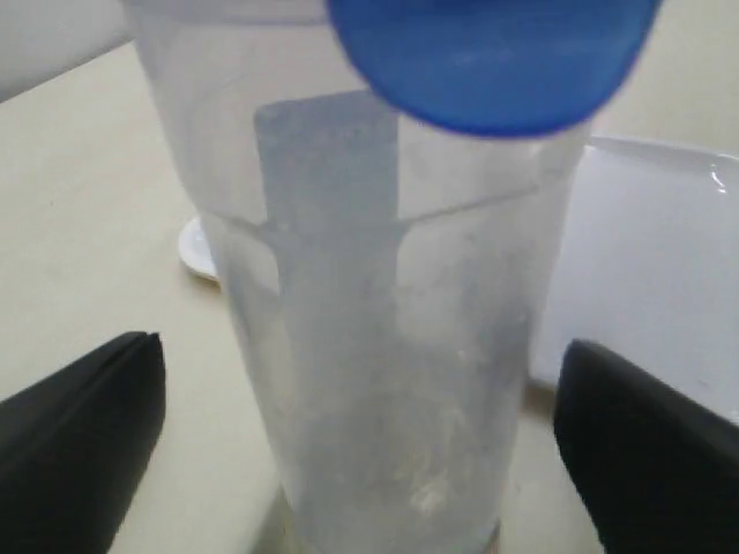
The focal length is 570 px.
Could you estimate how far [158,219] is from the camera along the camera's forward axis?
0.305m

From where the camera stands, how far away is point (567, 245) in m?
0.270

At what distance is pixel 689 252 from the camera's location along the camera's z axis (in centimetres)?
26.2

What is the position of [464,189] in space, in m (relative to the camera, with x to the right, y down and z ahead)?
(0.048, -0.030, 0.281)

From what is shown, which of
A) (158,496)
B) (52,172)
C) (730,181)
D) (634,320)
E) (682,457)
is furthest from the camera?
(52,172)

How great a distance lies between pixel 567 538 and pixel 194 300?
17.1 centimetres

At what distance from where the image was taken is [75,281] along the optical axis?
10.57 inches

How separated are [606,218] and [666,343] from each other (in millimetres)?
82

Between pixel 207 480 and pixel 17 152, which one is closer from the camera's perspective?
pixel 207 480

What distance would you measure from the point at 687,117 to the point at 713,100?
0.107 ft

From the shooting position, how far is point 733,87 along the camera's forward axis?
39.1 centimetres

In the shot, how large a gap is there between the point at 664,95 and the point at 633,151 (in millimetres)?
90

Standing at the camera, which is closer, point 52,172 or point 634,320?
point 634,320

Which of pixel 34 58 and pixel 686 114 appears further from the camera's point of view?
pixel 34 58

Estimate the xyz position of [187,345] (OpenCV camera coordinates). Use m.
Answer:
(-0.073, 0.038, 0.231)

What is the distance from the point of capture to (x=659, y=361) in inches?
8.45

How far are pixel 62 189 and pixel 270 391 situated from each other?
0.693ft

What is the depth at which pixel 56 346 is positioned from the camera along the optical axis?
0.234 metres

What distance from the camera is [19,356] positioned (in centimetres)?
23.2

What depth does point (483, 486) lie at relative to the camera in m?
0.177

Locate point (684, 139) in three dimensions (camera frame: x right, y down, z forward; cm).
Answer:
(18.7, -6.6, 33.8)

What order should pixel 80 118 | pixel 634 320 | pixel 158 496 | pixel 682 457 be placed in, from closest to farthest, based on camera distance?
pixel 682 457 < pixel 158 496 < pixel 634 320 < pixel 80 118
